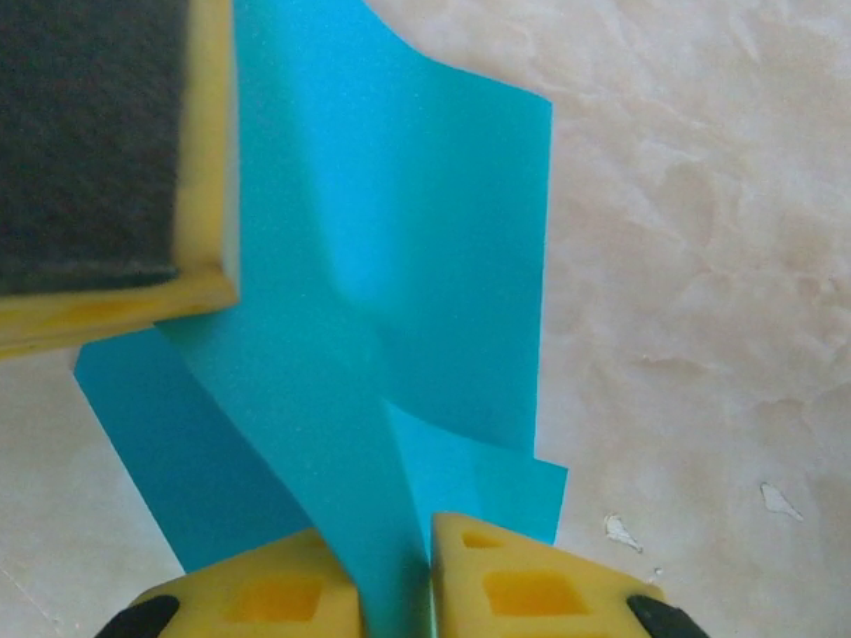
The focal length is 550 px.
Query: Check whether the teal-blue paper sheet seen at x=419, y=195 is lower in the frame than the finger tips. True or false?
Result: False.
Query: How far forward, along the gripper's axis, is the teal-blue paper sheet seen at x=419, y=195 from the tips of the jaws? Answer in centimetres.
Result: 6.5 cm in the pointing direction.
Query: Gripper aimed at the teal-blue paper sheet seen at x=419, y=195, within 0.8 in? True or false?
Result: false
